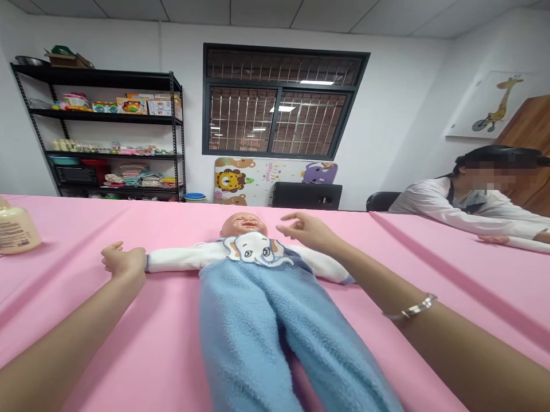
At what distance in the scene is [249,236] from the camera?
13.59 inches

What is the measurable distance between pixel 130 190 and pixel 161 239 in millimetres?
2226

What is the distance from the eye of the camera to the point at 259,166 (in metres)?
2.370

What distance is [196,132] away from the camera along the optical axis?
1.955 m

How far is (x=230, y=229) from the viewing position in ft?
1.343

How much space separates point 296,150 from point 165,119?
1834 mm

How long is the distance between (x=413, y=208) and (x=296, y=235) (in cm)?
114.2

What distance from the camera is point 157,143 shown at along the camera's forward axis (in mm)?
1907

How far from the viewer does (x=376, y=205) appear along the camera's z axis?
1.509 meters

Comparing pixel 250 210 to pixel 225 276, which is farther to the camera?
pixel 250 210

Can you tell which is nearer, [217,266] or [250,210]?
[217,266]

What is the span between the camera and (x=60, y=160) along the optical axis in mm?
1635

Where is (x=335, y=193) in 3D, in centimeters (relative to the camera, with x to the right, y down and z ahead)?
(80.2, -23.1, 285.6)

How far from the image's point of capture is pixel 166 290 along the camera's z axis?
11.43 inches

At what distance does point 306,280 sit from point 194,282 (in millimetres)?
207

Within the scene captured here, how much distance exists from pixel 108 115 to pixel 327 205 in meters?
3.061

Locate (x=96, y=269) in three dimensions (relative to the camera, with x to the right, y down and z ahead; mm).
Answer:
(-360, 174, 297)

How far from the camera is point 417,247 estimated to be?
64.5 cm

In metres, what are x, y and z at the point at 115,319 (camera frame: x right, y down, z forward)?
(-0.198, 0.193, 0.190)

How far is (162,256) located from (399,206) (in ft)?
4.590
